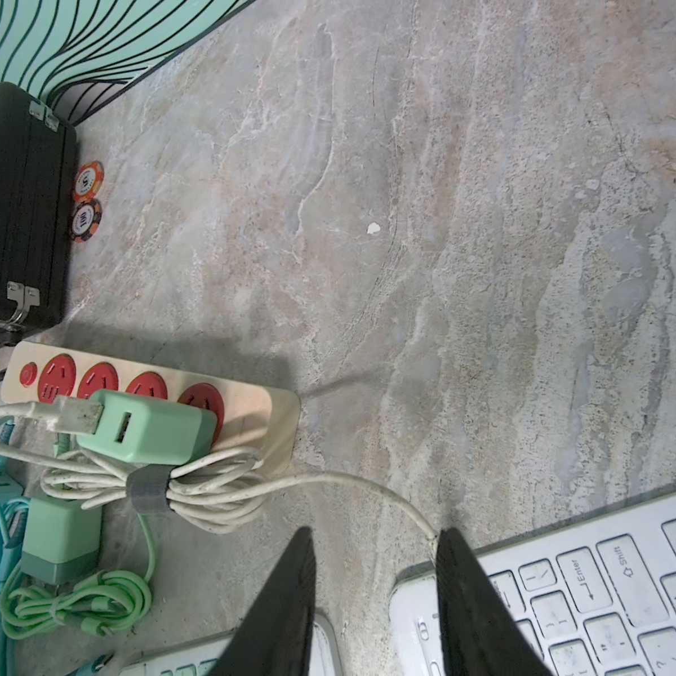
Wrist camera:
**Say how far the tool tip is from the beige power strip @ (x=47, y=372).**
About 297 mm.

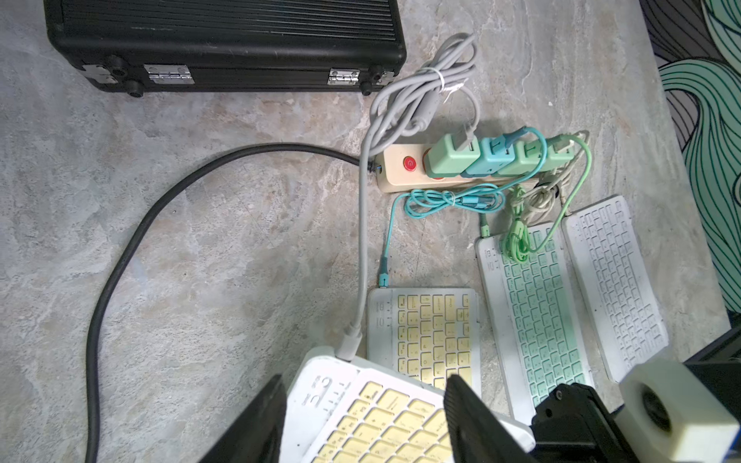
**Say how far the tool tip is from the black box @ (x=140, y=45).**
About 287 mm.

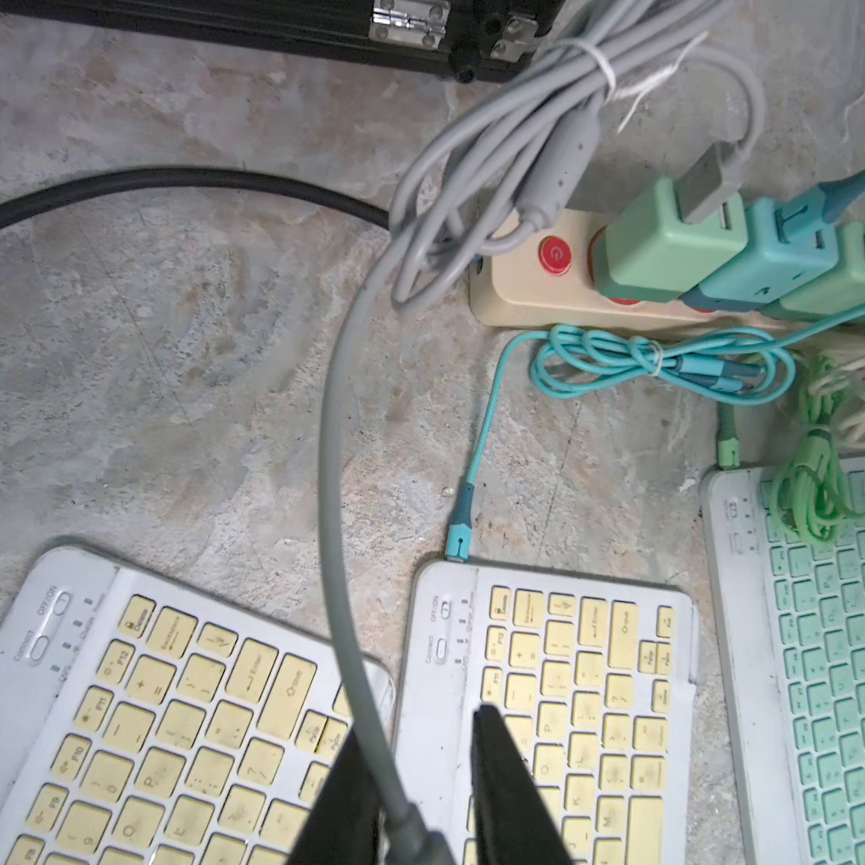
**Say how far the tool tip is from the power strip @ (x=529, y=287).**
About 180 mm.

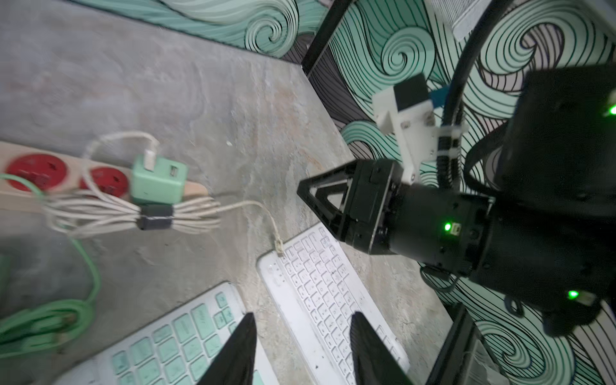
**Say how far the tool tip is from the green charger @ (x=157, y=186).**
About 171 mm.

